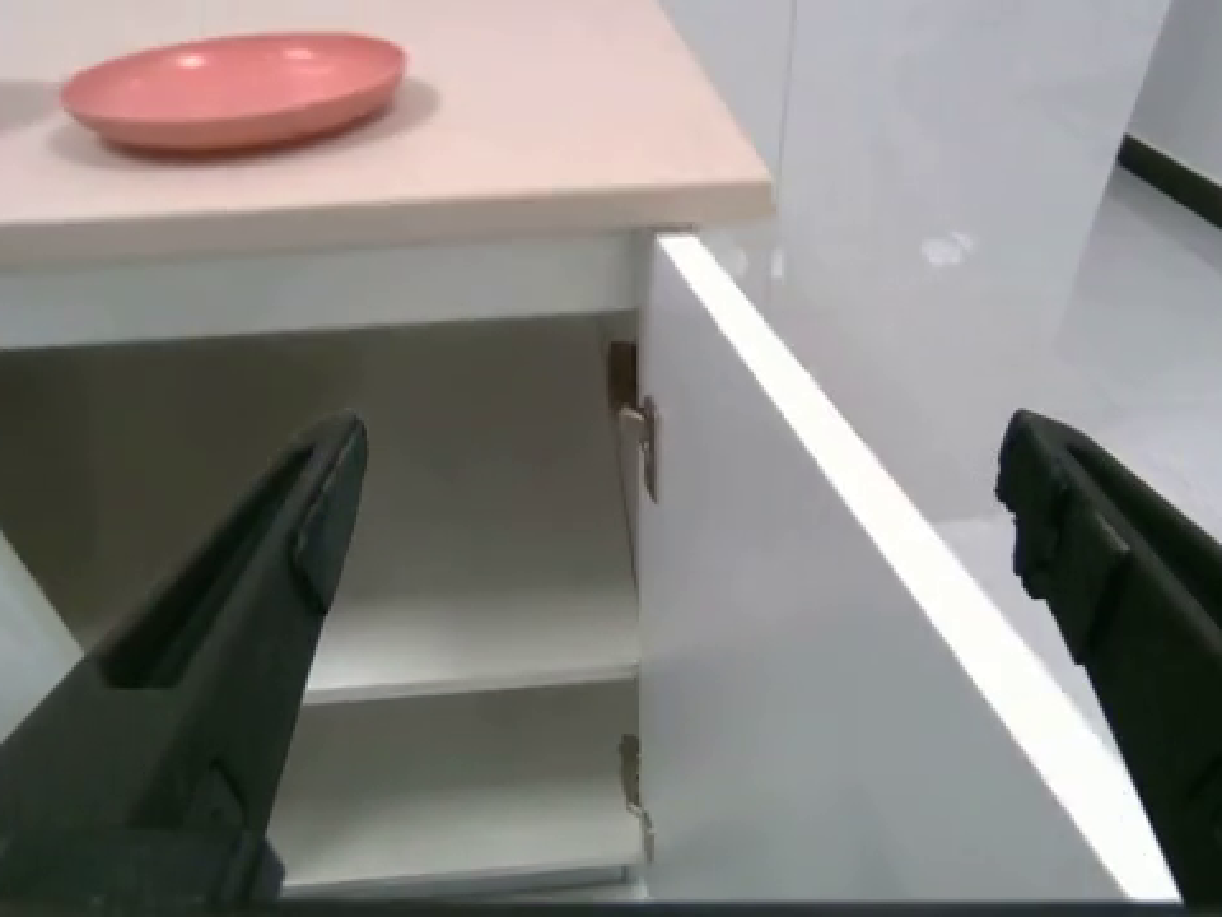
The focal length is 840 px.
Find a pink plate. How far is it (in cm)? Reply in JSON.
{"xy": [245, 90], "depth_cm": 45.4}
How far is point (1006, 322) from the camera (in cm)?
110.8
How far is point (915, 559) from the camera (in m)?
0.199
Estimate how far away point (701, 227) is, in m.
0.348
